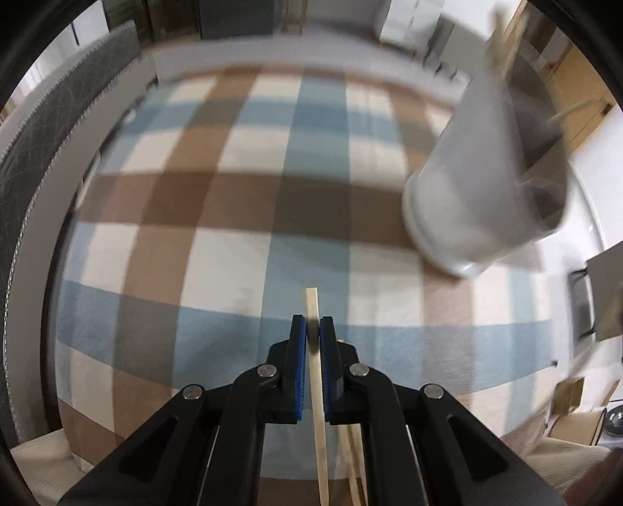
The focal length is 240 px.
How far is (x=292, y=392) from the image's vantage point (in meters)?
0.067

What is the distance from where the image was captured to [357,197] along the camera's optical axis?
0.727 feet

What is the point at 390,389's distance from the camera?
0.209 feet

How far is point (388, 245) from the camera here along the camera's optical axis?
209mm

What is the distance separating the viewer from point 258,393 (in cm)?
6.4

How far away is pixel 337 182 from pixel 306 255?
0.272 feet

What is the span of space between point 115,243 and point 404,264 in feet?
0.919

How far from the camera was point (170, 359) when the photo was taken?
6.26 inches

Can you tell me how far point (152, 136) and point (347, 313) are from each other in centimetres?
31.1

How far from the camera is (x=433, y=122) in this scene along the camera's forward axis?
0.287m

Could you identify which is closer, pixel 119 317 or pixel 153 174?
pixel 119 317

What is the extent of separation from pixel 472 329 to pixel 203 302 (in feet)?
0.814

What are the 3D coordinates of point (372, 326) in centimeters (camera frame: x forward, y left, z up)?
(18.5, -4.9, -4.9)

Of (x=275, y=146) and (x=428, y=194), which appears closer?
(x=428, y=194)

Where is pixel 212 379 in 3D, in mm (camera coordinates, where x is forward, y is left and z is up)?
(159, 76, -88)

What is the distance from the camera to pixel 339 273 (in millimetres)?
196

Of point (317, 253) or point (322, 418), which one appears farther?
point (317, 253)
